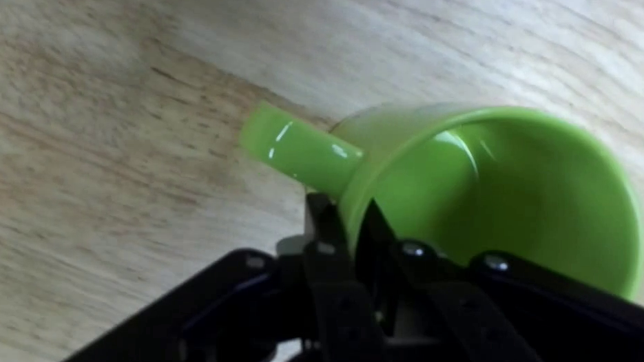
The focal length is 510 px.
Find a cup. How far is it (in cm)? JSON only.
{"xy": [538, 195], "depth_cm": 19.2}
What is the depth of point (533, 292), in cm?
11.0
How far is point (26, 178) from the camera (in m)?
0.231
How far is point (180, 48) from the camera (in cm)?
22.4
